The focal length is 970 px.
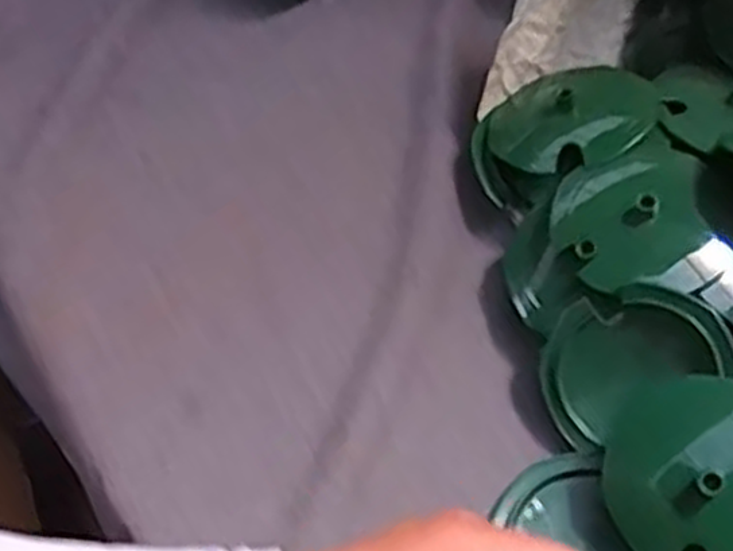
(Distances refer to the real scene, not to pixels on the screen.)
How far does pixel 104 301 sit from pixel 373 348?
12.7 cm

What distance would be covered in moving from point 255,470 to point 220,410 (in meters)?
0.04

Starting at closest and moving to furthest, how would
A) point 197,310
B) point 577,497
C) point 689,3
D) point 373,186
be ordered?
point 577,497
point 197,310
point 373,186
point 689,3

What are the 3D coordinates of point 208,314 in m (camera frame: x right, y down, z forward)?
(-0.073, 0.018, 0.445)

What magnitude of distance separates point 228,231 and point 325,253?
0.05m

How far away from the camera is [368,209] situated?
48.5 cm

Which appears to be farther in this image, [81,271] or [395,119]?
[395,119]

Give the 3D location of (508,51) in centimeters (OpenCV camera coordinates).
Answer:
(6.9, -10.9, 48.3)

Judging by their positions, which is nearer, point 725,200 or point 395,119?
point 725,200

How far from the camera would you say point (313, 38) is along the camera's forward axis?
1.773ft

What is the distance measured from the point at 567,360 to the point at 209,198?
19.0 centimetres

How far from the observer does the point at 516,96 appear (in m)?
0.49

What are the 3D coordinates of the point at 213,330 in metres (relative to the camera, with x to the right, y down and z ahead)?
(-0.070, 0.025, 0.441)

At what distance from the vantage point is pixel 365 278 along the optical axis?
1.513 feet

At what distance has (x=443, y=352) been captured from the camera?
0.44 m

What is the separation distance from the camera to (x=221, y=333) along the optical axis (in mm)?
441

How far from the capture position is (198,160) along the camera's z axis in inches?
19.17

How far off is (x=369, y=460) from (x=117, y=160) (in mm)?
197

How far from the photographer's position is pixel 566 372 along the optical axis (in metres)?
0.41

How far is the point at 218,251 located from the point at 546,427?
0.563 ft

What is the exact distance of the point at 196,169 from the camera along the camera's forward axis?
1.587ft

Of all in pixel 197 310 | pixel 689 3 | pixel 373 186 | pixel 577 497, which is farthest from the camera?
pixel 689 3

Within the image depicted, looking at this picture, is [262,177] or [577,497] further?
[262,177]
